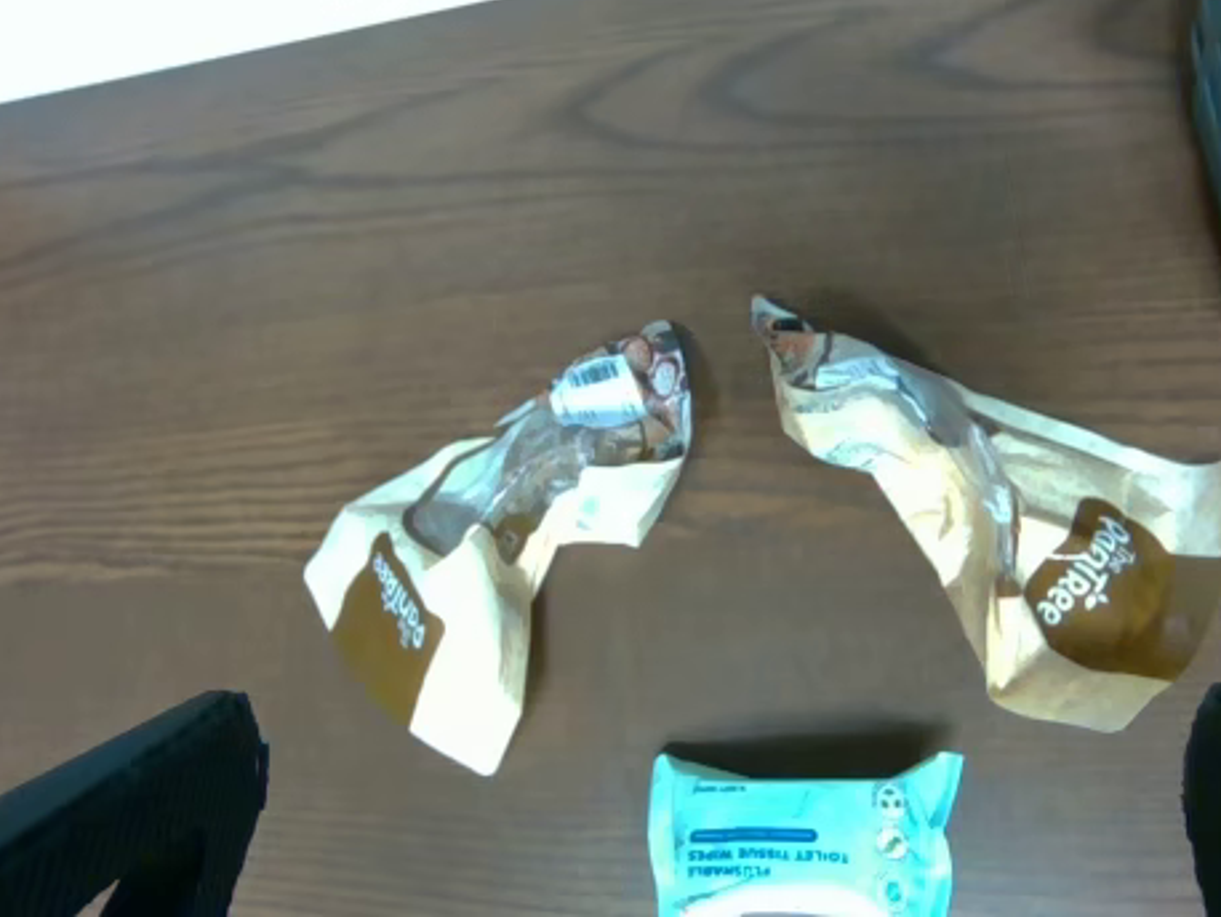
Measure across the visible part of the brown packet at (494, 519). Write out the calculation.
Real span ≈ 19.4 cm
Edge pixels: (379, 700), (607, 345)
Span in the image = √((607 - 379)² + (700 - 345)²) = 422 px
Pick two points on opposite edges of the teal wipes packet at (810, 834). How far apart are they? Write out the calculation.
Real span ≈ 11.5 cm
Edge pixels: (649, 834), (945, 834)
Span in the image = 945 - 649 = 296 px
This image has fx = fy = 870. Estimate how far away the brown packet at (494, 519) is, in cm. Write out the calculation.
Distance from the camera = focal length · real span / span in the image = 870 · 19.4 / 422 = 40.0 cm
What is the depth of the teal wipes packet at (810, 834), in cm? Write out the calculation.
Distance from the camera = focal length · real span / span in the image = 870 · 11.5 / 296 = 33.8 cm
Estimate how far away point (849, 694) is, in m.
0.374
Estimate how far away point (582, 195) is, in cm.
48.4
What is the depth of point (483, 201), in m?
0.497
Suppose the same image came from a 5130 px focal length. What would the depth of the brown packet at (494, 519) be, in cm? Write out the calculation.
Distance from the camera = focal length · real span / span in the image = 5130 · 19.4 / 422 = 235.8 cm
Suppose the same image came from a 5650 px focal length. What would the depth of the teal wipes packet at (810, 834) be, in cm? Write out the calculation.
Distance from the camera = focal length · real span / span in the image = 5650 · 11.5 / 296 = 219.5 cm
